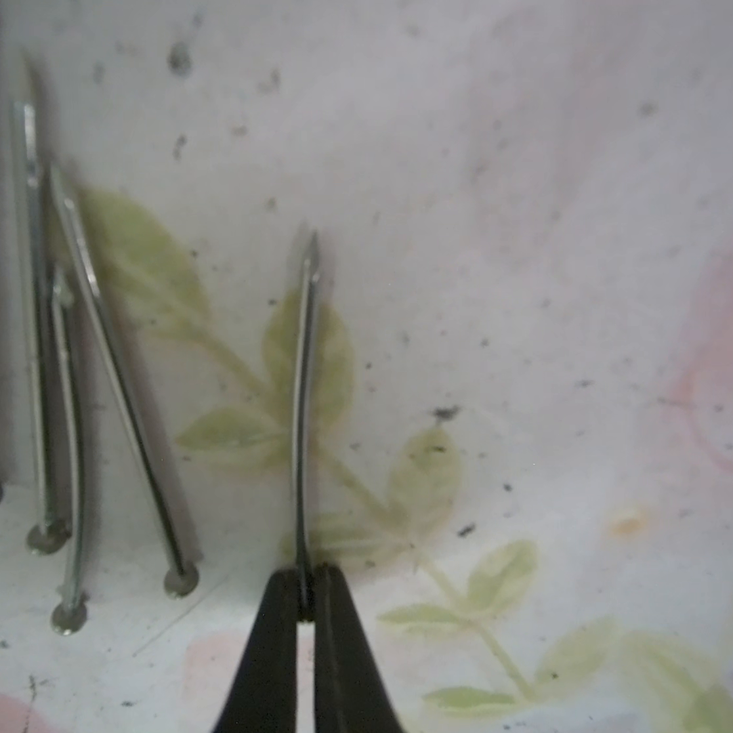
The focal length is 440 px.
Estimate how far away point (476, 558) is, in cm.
9.3
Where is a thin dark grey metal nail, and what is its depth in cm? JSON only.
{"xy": [47, 535], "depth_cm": 8.3}
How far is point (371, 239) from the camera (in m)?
0.061
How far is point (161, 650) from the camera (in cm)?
10.6
